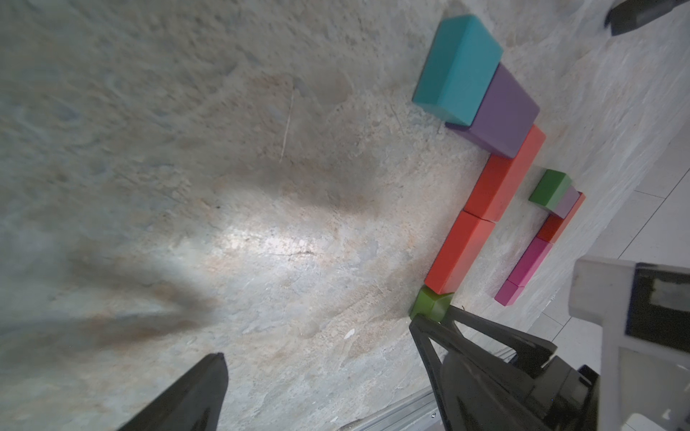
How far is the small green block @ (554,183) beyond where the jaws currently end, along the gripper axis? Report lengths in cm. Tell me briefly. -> Something like 14.6 centimetres.
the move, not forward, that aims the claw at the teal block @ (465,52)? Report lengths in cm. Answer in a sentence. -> I'd say 5.0 centimetres right and 10.1 centimetres up.
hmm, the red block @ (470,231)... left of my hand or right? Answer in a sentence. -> It's right for the red block @ (470,231).
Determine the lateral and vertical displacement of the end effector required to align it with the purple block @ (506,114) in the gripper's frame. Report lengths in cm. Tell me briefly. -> Roughly 8.8 centimetres right and 8.0 centimetres up.
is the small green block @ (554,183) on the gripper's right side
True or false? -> True.
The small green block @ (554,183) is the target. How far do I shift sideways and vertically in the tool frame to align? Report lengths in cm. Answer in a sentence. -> Move the gripper 19.6 centimetres right and 2.2 centimetres up.
